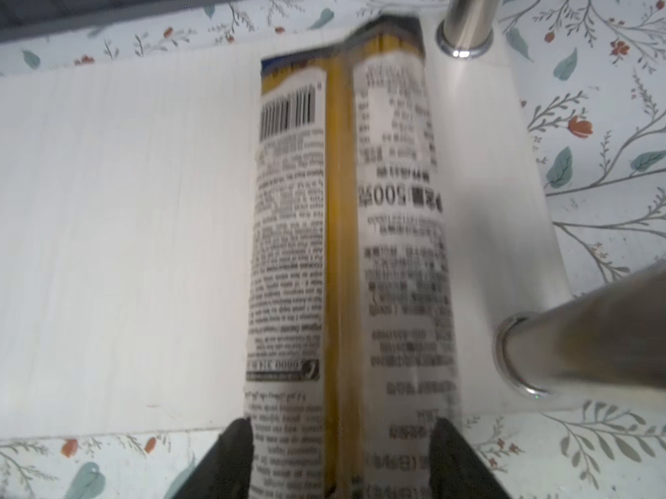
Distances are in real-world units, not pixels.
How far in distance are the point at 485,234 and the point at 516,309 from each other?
3.3 cm

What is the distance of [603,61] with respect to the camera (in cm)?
24.1

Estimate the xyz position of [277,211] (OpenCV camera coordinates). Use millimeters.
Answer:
(-23, -15, 140)

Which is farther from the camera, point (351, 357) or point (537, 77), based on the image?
point (537, 77)

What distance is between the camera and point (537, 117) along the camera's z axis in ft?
0.770

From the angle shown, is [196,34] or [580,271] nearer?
[580,271]

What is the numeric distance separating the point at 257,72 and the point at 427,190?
0.407ft

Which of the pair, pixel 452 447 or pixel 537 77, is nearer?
pixel 452 447

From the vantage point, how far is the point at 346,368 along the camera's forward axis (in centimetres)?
11.6

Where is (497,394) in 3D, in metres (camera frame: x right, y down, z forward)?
(0.066, 0.054, 0.133)

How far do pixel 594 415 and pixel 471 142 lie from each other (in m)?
0.155

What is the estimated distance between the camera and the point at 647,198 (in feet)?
0.685

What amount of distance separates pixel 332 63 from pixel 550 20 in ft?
0.714

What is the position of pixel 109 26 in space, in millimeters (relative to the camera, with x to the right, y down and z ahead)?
(-208, -196, 317)

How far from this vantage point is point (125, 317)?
0.528 feet

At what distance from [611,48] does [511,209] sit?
200 mm

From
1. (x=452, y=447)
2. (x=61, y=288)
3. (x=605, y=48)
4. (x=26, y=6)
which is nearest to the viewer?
(x=452, y=447)

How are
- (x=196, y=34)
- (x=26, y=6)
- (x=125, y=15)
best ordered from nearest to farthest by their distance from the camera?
(x=196, y=34), (x=125, y=15), (x=26, y=6)

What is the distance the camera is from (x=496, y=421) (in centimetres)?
18.6

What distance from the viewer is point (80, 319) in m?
0.163

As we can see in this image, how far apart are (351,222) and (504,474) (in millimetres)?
156

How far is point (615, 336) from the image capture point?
0.071 m

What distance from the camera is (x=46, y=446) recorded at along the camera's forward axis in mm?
213
